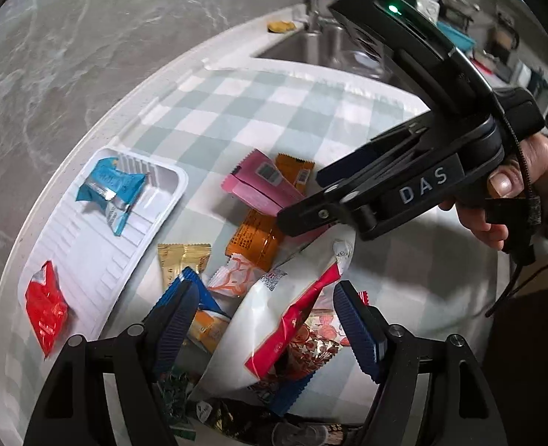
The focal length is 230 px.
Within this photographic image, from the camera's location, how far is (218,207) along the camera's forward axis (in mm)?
237

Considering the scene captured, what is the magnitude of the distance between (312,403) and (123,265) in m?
0.232

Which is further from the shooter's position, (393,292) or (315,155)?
(315,155)

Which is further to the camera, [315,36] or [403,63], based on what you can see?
[315,36]

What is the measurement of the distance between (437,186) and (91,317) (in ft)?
1.023

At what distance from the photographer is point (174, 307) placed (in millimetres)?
84

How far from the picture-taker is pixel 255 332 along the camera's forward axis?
127 millimetres

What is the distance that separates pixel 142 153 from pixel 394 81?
40.36 inches

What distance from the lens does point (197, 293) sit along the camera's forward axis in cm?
10.8

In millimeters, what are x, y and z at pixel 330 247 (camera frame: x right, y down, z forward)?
(40, 17, 156)

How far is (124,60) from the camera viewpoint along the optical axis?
9.65 inches

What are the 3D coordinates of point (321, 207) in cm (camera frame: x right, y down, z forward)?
(2.6, -0.9, 12.4)

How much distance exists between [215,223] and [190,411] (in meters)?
0.181

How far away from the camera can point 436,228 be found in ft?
0.708

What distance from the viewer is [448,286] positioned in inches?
7.27

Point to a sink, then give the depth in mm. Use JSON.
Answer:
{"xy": [332, 50], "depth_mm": 807}

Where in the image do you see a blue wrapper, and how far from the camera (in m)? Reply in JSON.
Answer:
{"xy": [205, 297], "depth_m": 0.161}

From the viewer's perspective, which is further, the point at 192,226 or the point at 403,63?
the point at 192,226

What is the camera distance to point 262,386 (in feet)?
0.454
